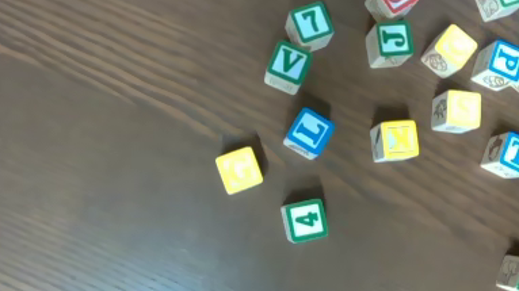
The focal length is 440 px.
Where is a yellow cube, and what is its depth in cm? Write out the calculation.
Pixel: (239, 169)
Endpoints: (220, 177), (257, 163)
Apparent size = √((257 − 220)² + (177 − 163)²) = 40 px
Physical size ≈ 3.1 cm
Distance = focal length × physical size / apparent size = 440 × 3.1 / 40 = 34.1 cm
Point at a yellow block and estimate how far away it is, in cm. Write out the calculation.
Pixel: (455, 43)
Endpoints: (441, 34), (469, 56)
Apparent size = √((469 − 441)² + (56 − 34)²) = 36 px
Physical size ≈ 3.0 cm
Distance = focal length × physical size / apparent size = 440 × 3.0 / 36 = 36.7 cm
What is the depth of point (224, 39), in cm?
38.5
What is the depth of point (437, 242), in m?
0.393
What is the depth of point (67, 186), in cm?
36.0
